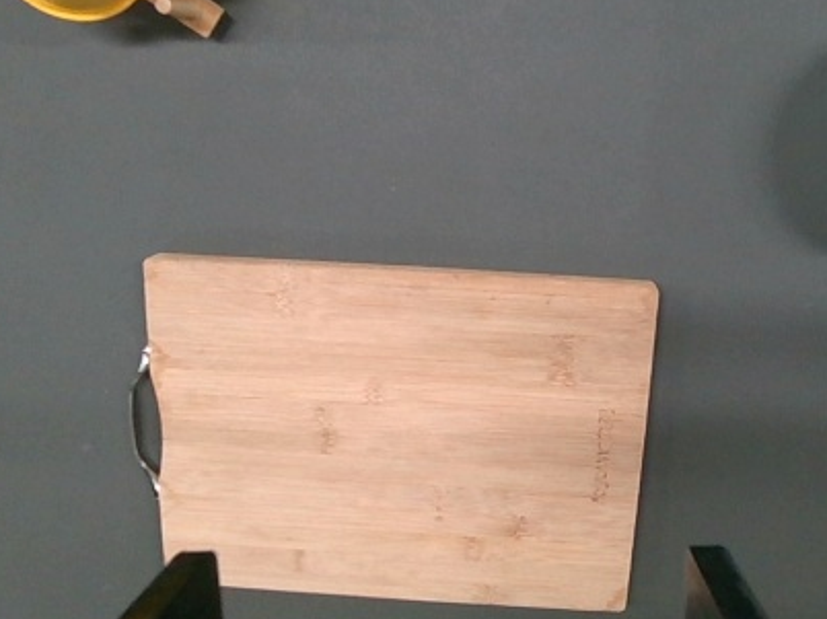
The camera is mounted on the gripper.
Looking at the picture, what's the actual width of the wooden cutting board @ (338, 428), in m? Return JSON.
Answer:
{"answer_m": 0.323}
